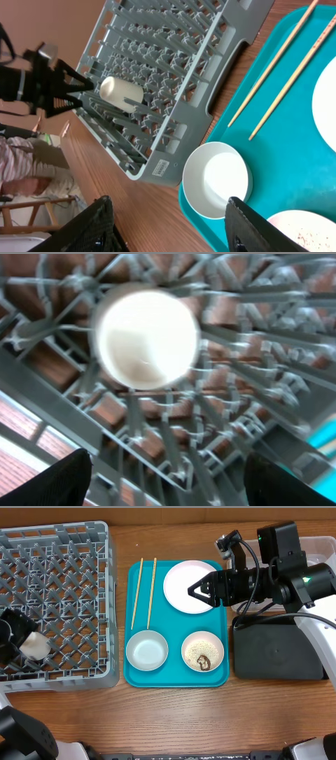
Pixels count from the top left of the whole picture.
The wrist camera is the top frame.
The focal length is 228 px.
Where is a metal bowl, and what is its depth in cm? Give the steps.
Location: (216, 178)
Edge pixels: (186, 199), (242, 158)
Apparent span = √((242 − 186)² + (199 − 158)²) = 69 px
True span ≈ 11.6 cm
Distance = focal length × true span ÷ apparent span = 228 × 11.6 ÷ 69 = 38.3 cm
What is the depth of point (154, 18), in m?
0.621
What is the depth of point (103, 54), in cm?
74.0
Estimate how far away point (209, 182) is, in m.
0.412
